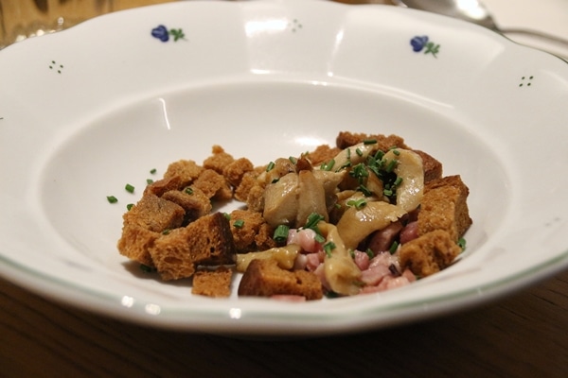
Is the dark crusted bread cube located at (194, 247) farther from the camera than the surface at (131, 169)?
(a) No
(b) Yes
a
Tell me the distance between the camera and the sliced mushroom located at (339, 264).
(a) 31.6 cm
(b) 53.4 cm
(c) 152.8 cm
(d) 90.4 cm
a
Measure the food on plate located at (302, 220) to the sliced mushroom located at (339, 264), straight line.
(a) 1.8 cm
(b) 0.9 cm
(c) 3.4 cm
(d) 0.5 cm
c
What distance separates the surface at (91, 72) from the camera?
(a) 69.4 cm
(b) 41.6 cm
b
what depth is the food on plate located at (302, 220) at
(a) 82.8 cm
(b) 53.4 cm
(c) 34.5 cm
c
